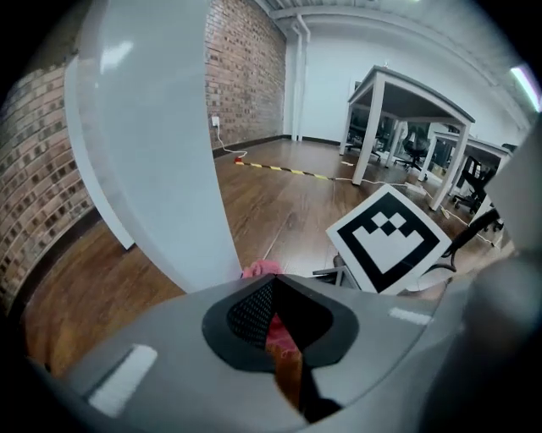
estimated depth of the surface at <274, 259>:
13.6 in
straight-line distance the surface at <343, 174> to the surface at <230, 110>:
54.3 in
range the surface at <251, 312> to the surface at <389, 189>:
5.0 in
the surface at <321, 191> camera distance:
26.9 in
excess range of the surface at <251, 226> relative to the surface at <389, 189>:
15.0 in
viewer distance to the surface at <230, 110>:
46.8 in
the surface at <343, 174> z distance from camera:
36.9 in
